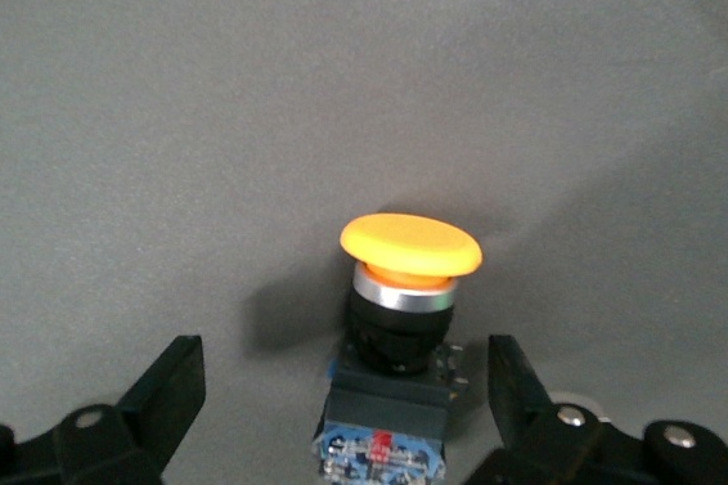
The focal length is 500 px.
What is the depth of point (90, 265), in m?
0.167
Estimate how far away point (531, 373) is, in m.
0.125
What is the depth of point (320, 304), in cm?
16.4
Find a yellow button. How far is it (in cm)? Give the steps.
Pixel: (409, 250)
Edges: (342, 239), (480, 262)
Span in the image = √((480 − 342)² + (262 − 239)²) = 140 px
True span ≈ 3.8 cm
Depth = focal length × true span / span in the image = 500 × 3.8 / 140 = 13.6 cm
